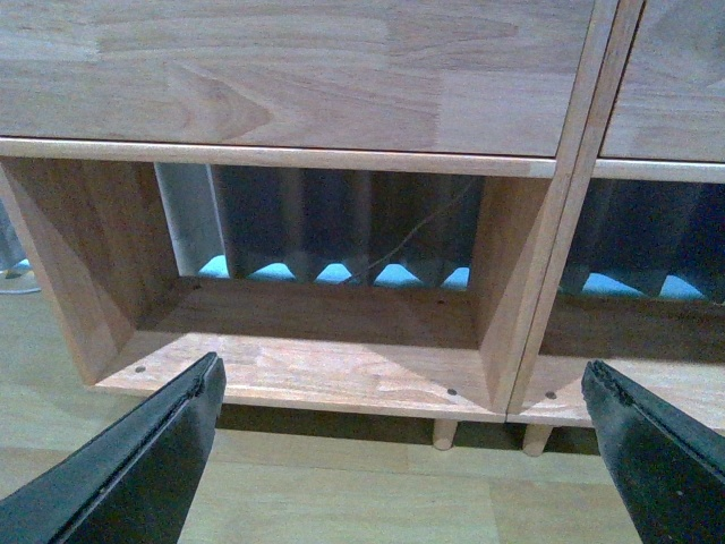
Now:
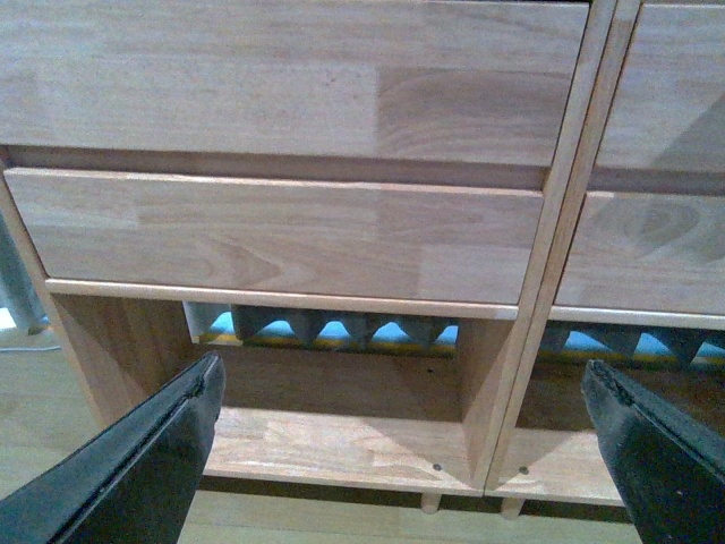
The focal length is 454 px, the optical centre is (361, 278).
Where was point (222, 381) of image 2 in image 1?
on the gripper
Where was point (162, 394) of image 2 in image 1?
on the gripper
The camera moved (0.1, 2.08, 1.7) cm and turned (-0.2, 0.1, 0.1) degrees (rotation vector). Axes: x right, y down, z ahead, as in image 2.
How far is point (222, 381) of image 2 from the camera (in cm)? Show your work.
Same point in image 1: it moves with the camera, so can't triangulate
Estimated depth ≈ 10.4 cm
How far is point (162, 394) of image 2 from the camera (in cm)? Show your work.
Same point in image 1: it moves with the camera, so can't triangulate
Estimated depth ≈ 8.3 cm
